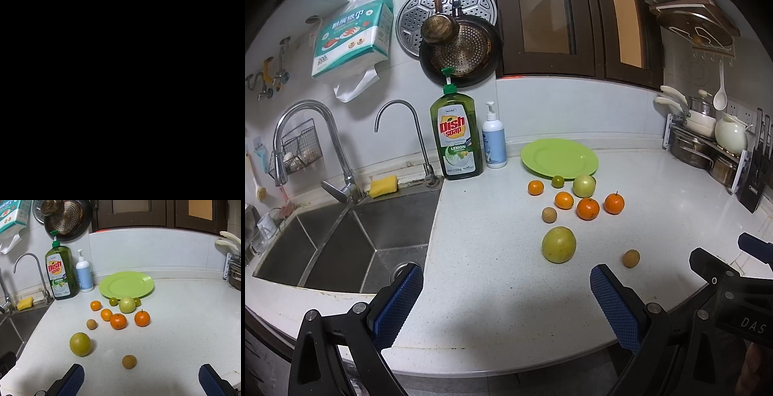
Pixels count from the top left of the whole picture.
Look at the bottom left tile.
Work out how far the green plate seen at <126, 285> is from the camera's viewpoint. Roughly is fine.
581 millimeters

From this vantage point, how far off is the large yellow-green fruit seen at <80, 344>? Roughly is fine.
264 millimeters

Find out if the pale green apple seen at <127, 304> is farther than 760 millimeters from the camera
nope

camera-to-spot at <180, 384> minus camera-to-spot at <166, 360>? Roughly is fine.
-54 millimeters

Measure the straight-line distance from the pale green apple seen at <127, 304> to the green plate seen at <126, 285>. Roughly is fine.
198 millimeters

